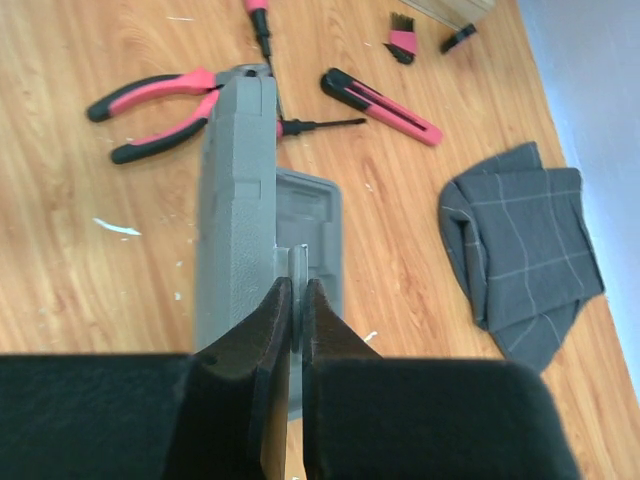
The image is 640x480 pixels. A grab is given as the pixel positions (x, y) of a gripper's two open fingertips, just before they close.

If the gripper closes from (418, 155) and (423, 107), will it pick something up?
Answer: No

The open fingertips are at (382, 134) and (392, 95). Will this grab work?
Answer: Yes

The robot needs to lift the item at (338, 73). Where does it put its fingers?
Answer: [[379, 129], [386, 94]]

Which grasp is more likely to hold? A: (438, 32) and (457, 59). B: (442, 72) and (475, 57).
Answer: A

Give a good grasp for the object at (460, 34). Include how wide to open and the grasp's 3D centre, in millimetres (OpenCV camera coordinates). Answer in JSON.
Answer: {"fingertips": [[442, 32], [455, 58]], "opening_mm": 34, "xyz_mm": [162, -236, 474]}

